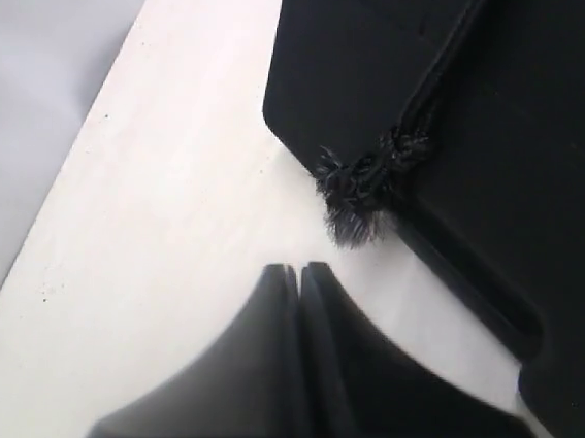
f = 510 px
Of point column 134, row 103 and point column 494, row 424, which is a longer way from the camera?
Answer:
Point column 134, row 103
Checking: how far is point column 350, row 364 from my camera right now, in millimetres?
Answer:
74mm
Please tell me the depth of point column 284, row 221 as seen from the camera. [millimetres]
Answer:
302mm
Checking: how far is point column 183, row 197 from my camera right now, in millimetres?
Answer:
335mm
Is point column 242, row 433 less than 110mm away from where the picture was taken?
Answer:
Yes
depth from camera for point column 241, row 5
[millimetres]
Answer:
370mm
